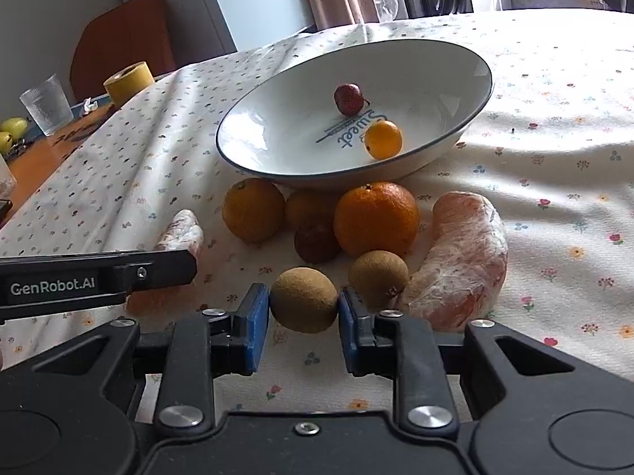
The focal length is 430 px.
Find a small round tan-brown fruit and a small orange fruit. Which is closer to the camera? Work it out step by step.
Small round tan-brown fruit: pixel (301, 295), depth ≈ 13.3 cm
Small orange fruit: pixel (378, 214), depth ≈ 19.9 cm
Compare the depths: 13.3 < 19.9
Closer: small round tan-brown fruit
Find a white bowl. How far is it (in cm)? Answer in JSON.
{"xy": [286, 131], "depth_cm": 34.5}
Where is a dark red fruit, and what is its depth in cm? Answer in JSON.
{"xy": [349, 99], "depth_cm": 32.7}
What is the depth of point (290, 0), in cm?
120.0
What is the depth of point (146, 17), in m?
1.127
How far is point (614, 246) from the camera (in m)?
0.166
